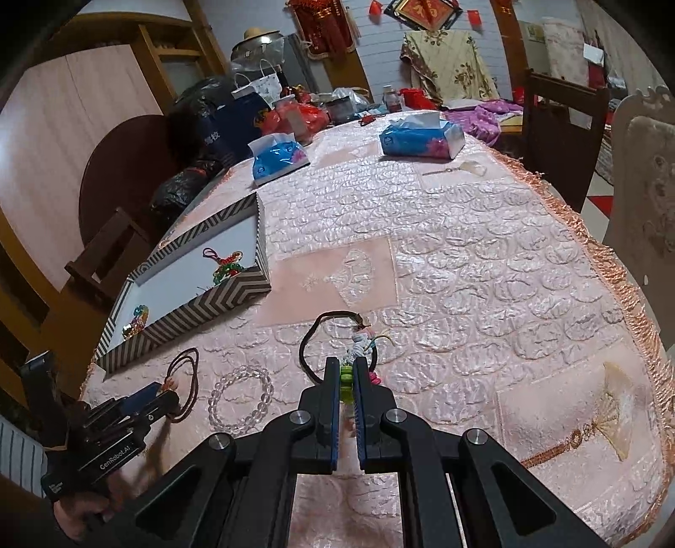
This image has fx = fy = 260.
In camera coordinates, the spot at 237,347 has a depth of 23 centimetres.
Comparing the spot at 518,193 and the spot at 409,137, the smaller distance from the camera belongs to the spot at 518,193.
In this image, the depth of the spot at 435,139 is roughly 35 centimetres.
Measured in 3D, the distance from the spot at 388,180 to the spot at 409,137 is 11 centimetres.
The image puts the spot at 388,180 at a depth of 36 centimetres.
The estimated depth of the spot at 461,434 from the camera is 13 centimetres.
